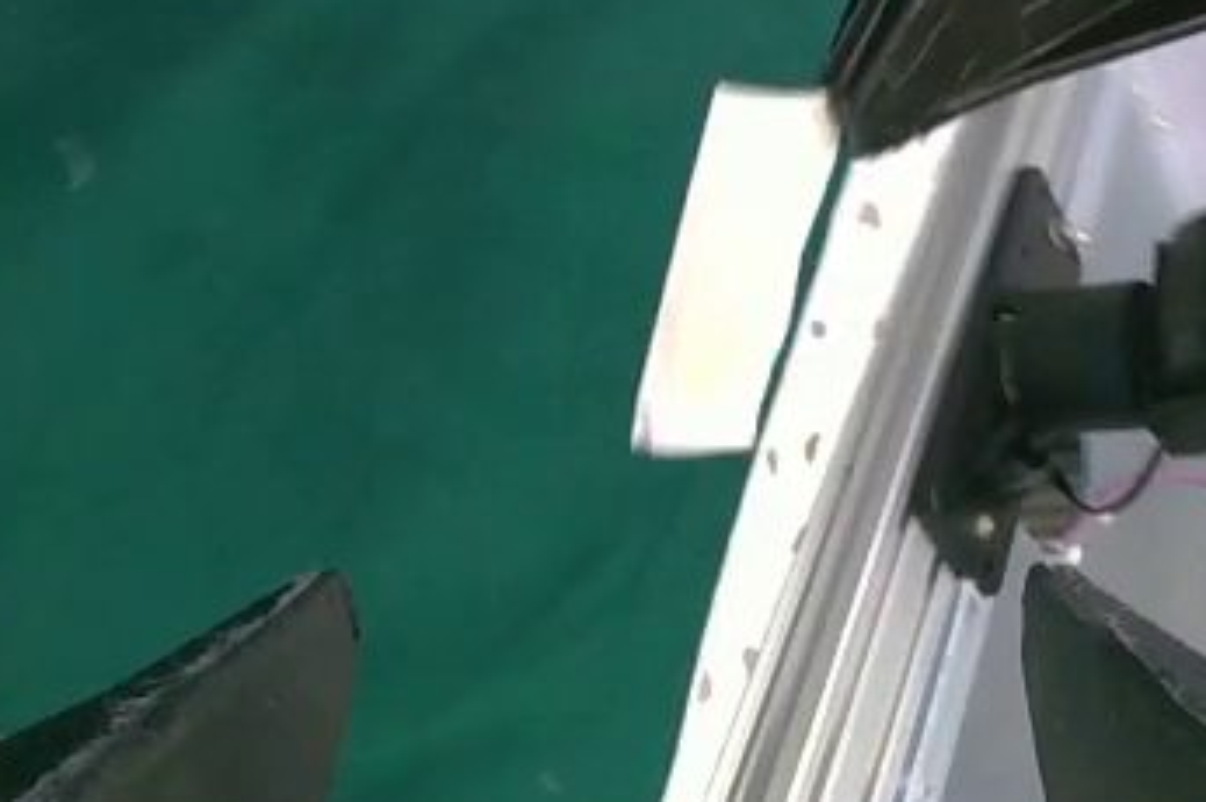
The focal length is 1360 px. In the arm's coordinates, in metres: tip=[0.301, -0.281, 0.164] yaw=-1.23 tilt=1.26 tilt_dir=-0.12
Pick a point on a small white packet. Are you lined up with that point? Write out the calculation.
Small white packet: pixel (768, 148)
Where the gripper would land, going straight down: (10, 589)
Gap right in the image ≈ 0.046 m
Gap up in the image ≈ 0.066 m
Image right, in the arm's axes = (cos(yaw), sin(yaw)) = (cos(-1.23), sin(-1.23)) = (0.334, -0.942)
Image up, in the arm's axes = (-sin(yaw), cos(yaw)) = (0.942, 0.334)
Move = gap right × image right + gap up × image up = 0.046 × (0.334, -0.942) + 0.066 × (0.942, 0.334) = (0.078, -0.021) m
Goal = tip + move = (0.301, -0.281) + (0.078, -0.021) = (0.379, -0.302) m
Distance to move = √(0.078² + (-0.021)²) = 0.081 m
Lined up (within 0.02 m)? 0.081 ≥ 0.02, so no
